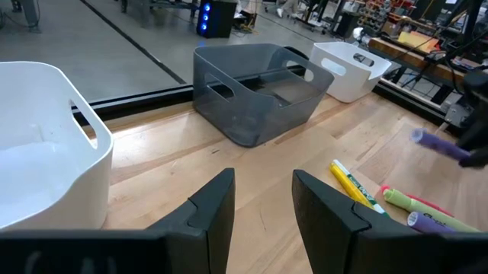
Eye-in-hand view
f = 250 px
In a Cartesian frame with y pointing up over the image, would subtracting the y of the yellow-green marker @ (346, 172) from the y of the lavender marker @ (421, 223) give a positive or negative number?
negative

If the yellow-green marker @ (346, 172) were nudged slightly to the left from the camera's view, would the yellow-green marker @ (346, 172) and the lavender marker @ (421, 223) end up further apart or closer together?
further apart

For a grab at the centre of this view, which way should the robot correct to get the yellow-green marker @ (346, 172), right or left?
right

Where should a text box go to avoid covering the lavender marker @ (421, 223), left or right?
left

